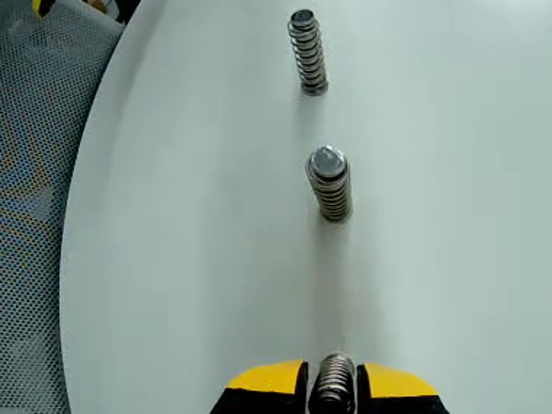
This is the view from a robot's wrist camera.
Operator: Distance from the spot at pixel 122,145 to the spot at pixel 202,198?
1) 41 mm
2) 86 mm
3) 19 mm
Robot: 2)
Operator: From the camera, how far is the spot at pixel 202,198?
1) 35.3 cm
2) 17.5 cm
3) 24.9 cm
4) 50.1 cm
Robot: 2)
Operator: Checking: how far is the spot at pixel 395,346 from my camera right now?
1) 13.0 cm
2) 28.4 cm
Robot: 1)
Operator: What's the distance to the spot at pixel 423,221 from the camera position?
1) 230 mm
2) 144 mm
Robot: 2)
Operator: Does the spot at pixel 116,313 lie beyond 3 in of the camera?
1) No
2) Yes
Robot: 2)
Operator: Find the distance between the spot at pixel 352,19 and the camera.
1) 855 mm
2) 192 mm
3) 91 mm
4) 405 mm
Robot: 2)
